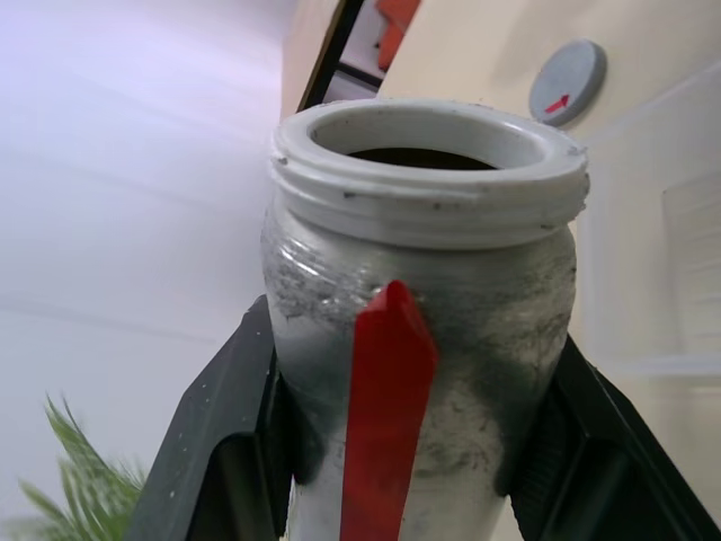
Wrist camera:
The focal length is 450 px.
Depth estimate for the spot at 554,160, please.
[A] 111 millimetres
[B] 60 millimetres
[B]
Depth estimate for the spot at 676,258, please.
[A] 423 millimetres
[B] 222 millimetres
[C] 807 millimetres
[B]
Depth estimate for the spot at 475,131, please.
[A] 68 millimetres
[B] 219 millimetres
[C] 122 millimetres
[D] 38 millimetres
[A]
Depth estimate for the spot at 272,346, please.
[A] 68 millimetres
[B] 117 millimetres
[A]
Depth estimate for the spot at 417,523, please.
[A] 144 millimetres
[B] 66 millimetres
[B]
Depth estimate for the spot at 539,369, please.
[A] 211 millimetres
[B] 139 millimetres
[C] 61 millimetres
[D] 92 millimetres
[C]
